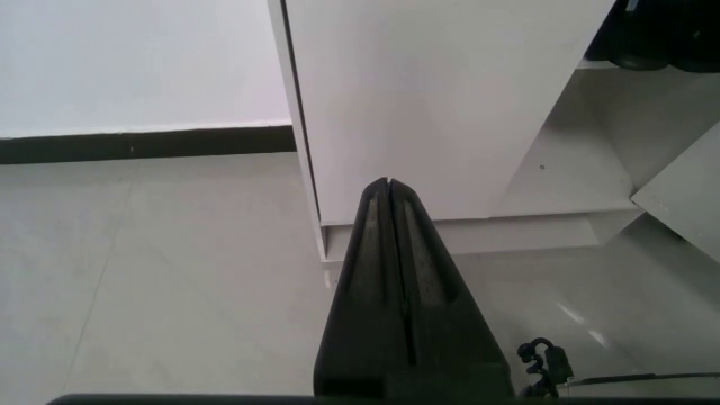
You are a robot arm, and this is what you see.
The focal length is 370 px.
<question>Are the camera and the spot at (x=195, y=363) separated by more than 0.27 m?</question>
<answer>yes</answer>
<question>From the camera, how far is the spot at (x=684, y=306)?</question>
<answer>Its depth is about 0.549 m.</answer>
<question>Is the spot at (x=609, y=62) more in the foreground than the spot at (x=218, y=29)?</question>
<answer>yes</answer>
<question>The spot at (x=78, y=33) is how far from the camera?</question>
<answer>Maybe 0.496 m.</answer>
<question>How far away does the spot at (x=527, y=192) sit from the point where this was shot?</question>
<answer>Around 0.488 m.</answer>
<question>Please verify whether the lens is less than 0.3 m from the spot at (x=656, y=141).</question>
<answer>no</answer>
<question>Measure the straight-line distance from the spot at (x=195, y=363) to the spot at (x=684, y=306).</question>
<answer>About 0.723 m, straight-line.</answer>
